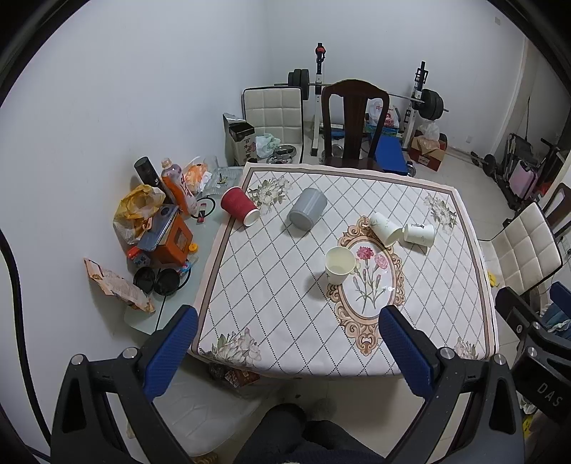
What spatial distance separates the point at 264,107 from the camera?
1.276m

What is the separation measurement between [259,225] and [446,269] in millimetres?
605

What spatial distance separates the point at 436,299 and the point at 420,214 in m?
0.311

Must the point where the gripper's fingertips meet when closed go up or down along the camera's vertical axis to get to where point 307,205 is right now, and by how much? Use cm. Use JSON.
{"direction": "up", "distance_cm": 13.6}

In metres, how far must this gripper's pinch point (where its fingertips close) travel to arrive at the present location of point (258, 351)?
0.408

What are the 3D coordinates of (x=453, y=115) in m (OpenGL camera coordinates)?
(1.995, 1.523, -1.725)

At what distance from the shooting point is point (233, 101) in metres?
1.144

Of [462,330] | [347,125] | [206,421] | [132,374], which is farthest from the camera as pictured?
[347,125]

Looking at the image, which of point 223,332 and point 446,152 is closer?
point 223,332

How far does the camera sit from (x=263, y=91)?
1198 mm

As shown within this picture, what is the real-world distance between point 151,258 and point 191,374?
0.406 meters

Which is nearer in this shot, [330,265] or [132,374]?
[132,374]

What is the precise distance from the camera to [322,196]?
62.3 cm

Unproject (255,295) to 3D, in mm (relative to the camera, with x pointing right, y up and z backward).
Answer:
(-81, -137, -547)

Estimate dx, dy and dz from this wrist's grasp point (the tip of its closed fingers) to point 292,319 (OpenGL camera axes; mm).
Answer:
(14, -151, -377)

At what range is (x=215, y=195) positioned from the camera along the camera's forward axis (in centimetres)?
76.4

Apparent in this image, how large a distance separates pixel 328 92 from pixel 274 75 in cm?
125.8

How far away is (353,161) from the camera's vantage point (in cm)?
134.8

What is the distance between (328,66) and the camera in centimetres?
167.7

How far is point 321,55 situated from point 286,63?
460 millimetres

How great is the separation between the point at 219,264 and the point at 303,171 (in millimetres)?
462

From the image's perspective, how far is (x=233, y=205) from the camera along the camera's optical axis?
2.082 ft

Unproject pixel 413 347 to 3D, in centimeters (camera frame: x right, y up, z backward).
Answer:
(5.3, -4.4, -7.3)

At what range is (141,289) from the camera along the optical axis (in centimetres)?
55.0

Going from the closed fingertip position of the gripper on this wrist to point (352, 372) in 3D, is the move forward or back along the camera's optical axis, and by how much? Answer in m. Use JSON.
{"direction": "forward", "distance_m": 0.294}

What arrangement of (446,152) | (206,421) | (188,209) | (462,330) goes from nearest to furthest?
1. (462,330)
2. (206,421)
3. (188,209)
4. (446,152)
